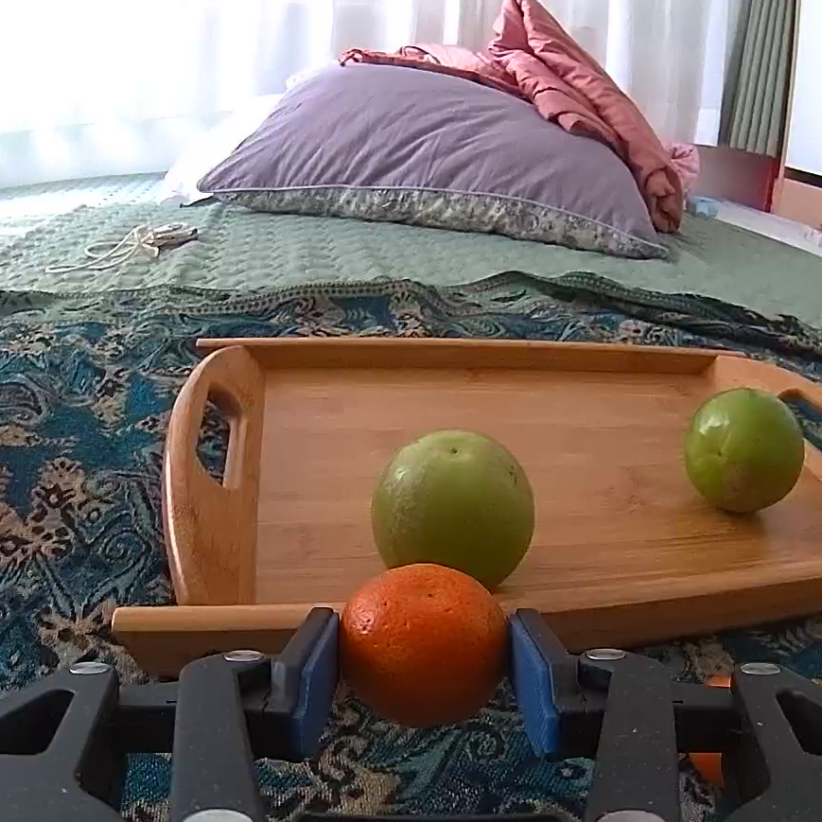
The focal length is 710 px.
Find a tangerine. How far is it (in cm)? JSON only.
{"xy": [419, 635], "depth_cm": 13.6}
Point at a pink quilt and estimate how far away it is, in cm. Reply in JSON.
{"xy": [534, 59], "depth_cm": 112.3}
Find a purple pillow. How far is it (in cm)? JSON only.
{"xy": [397, 144], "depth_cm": 95.8}
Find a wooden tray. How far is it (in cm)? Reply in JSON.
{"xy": [629, 558], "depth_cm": 28.2}
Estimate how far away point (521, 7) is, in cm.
110.1
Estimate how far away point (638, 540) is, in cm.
29.3
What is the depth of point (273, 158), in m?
0.977
